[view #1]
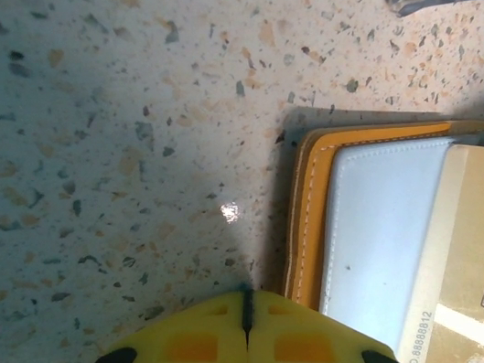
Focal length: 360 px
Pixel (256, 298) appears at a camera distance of 3.3 in.
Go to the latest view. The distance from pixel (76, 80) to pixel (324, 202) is 2.3 in.
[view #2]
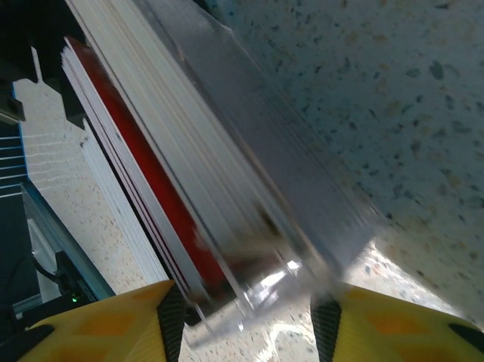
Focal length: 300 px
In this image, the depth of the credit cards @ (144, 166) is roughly 3.8 in.
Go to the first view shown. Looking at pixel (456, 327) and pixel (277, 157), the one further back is pixel (456, 327).
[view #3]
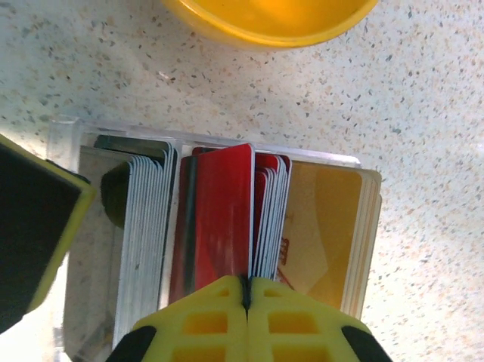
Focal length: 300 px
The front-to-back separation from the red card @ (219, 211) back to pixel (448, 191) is 4.6 in.
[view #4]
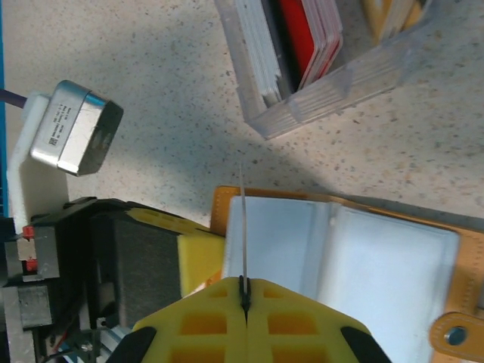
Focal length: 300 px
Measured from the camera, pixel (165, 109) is 11.0 in away.
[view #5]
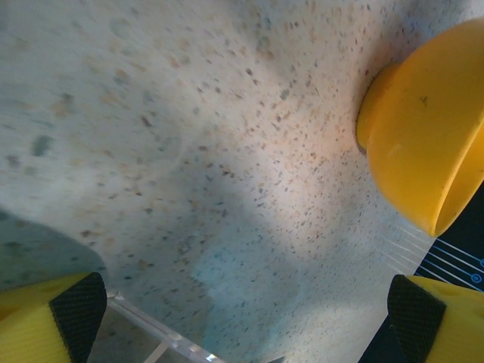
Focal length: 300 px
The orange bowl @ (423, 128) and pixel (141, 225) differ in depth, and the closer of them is pixel (141, 225).
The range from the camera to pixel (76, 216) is 3.2 in.
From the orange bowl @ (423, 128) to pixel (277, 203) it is 2.8 in.
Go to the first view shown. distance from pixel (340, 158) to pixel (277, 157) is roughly 0.6 in
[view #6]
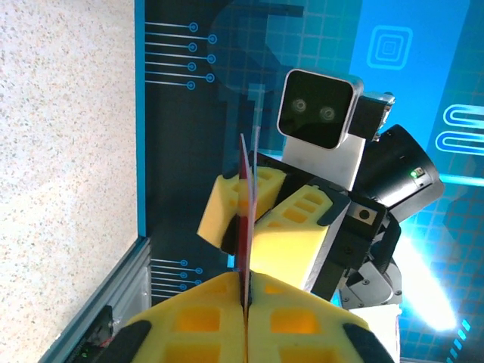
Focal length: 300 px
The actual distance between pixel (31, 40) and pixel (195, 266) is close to 23.1 in.
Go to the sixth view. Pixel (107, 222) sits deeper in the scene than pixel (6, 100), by 9.0 in.
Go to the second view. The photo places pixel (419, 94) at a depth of 3.3 in.
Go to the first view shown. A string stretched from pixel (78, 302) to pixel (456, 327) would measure 4.5 in.
